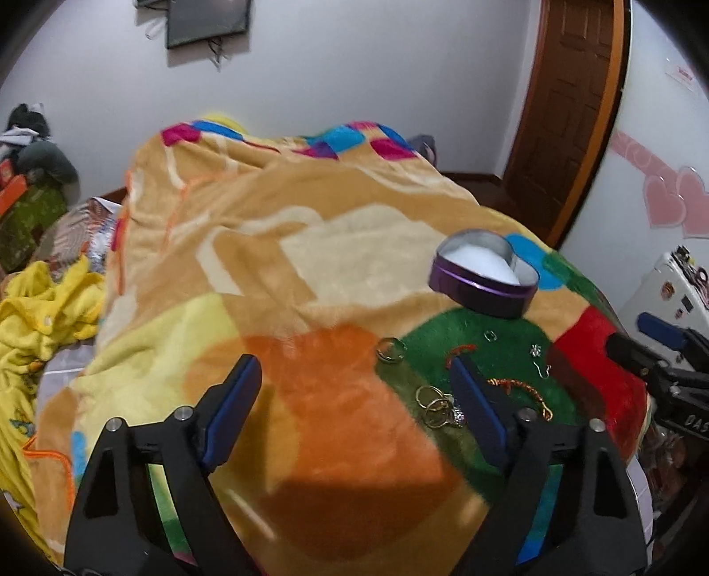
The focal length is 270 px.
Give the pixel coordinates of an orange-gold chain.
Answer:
[535, 395]

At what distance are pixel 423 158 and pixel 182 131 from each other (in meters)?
0.624

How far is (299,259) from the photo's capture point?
0.249m

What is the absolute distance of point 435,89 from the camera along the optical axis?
130.0 centimetres

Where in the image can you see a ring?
(391, 350)

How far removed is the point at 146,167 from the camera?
424 mm

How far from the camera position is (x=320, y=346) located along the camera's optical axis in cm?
18.3

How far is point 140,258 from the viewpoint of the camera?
34.2 cm

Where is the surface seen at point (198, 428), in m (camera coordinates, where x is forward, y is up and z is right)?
(0.064, -0.043, -0.048)

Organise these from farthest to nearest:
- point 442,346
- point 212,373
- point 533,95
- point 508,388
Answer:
point 533,95 → point 442,346 → point 508,388 → point 212,373

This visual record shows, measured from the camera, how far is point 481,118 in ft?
5.030

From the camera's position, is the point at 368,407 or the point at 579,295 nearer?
the point at 368,407

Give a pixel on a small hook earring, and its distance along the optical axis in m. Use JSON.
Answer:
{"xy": [542, 368], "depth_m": 0.173}

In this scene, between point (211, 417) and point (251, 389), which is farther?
point (251, 389)

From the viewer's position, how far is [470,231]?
0.872ft

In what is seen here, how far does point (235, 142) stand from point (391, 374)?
555 mm

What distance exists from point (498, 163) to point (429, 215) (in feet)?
6.964

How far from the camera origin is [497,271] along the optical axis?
235 mm

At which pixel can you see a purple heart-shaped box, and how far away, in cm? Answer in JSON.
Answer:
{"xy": [485, 277], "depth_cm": 19.9}

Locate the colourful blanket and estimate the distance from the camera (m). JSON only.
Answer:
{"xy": [275, 248], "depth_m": 0.253}

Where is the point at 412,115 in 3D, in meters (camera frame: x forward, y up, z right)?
(1.404, 1.040, 0.349)

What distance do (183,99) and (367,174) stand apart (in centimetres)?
125.8
